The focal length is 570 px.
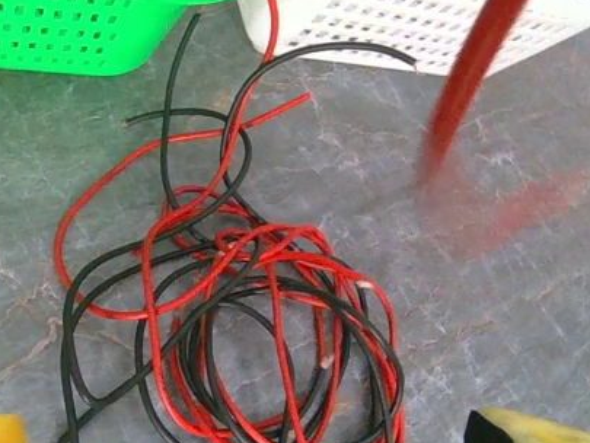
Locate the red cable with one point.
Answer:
[500,15]

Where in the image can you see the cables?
[242, 343]

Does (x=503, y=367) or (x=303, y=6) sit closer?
(x=303, y=6)

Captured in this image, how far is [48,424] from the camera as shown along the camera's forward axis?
0.662 ft

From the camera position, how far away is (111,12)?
22.5 cm

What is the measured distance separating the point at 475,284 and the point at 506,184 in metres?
0.092

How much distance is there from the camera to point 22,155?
245mm

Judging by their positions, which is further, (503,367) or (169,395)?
(503,367)

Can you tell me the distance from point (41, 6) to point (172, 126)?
0.094 metres

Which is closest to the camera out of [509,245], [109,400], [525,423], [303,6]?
[525,423]

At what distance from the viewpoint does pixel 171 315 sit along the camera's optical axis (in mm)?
244

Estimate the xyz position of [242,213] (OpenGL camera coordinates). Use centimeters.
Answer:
(-2.6, 0.4, -27.8)

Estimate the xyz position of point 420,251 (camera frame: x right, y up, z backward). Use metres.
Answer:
(0.070, -0.017, -0.331)

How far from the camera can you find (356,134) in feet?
1.156

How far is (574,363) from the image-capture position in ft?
1.143

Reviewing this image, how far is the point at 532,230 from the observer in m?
0.387

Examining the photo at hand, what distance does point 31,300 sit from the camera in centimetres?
21.8

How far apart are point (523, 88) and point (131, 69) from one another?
0.318 meters
